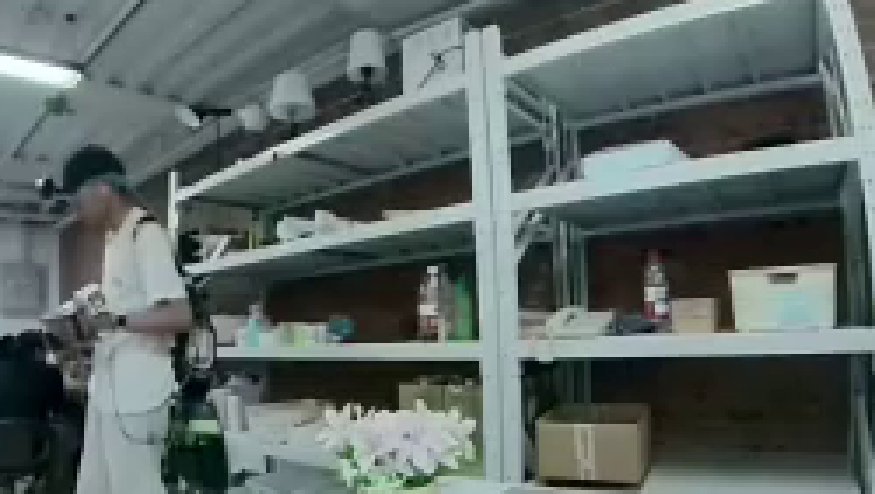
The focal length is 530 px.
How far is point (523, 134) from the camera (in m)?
2.052
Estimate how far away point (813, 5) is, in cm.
105.8
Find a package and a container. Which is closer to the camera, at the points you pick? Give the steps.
Package: at (593, 446), depth ≈ 133.3 cm
Container: at (796, 296), depth ≈ 105.9 cm
Compare the depths: 105.9 < 133.3
Answer: container
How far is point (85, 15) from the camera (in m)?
2.415
